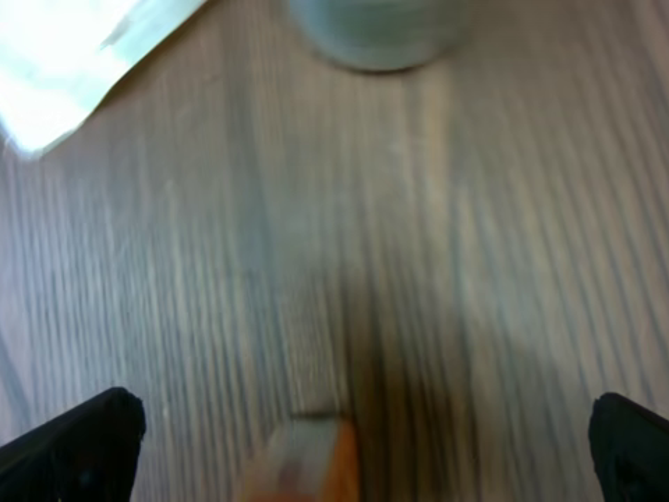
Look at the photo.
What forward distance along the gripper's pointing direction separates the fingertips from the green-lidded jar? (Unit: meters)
about 0.077 m
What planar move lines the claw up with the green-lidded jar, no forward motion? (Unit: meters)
0.000 m right / 0.073 m up
